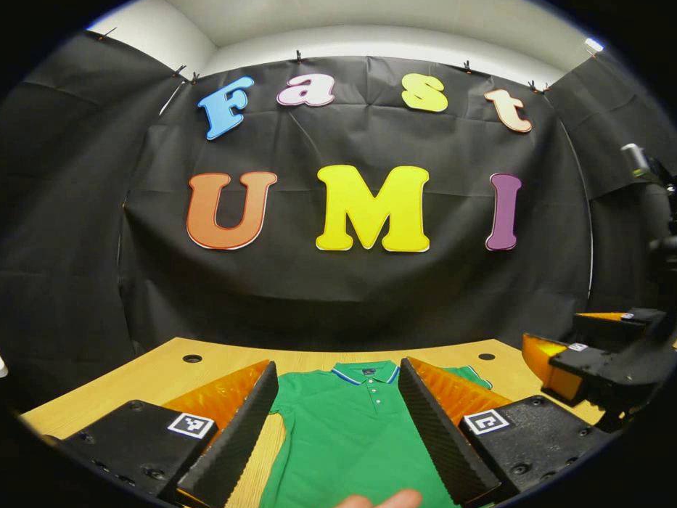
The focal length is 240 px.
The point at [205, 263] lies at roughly 63.2 cm from the camera.
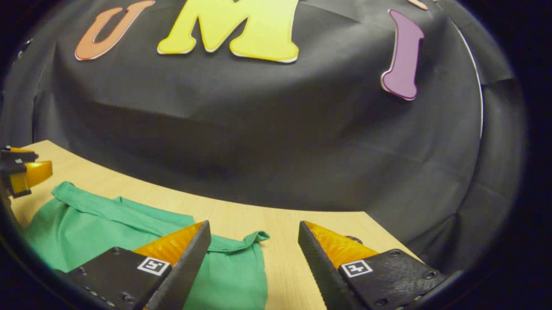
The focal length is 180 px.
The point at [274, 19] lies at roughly 28.9 cm from the camera.
